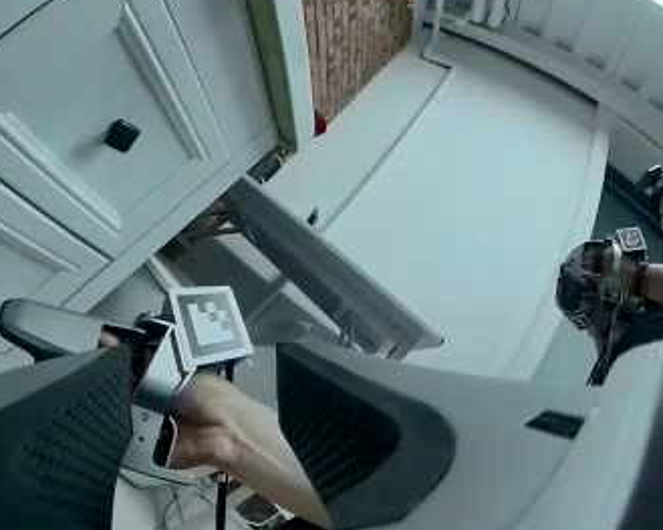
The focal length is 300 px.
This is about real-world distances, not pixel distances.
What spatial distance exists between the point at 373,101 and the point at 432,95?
1.172 ft

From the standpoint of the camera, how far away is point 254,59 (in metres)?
0.304

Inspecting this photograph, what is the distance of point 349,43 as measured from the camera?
1.257 metres

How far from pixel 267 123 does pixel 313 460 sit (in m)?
0.409

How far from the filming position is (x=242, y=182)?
0.701 metres

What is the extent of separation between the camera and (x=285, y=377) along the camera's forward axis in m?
0.120

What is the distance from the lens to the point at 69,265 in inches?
10.73

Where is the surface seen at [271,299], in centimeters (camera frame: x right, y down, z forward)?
(-22.6, 13.6, 118.8)

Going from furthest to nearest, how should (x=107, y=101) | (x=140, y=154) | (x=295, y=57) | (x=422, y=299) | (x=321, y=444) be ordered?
(x=422, y=299) > (x=295, y=57) > (x=140, y=154) > (x=107, y=101) > (x=321, y=444)

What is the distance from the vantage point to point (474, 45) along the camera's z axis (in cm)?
186.7

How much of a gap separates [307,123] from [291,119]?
3.8cm

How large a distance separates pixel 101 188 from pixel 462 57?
2318mm

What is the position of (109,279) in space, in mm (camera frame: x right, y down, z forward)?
(-293, 33, 344)

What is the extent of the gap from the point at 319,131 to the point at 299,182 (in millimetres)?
979

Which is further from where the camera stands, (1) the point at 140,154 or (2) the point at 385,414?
(1) the point at 140,154

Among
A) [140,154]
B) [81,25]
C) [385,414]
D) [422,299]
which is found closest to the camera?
[385,414]

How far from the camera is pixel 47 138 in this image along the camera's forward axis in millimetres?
166

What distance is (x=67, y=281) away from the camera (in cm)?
28.9

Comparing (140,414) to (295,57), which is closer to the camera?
(140,414)

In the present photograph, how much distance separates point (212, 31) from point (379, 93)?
5.411 feet

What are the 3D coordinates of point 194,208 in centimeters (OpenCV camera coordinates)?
(-18.9, -7.6, 39.3)

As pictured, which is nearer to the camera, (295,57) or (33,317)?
(33,317)

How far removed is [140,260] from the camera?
0.370 metres
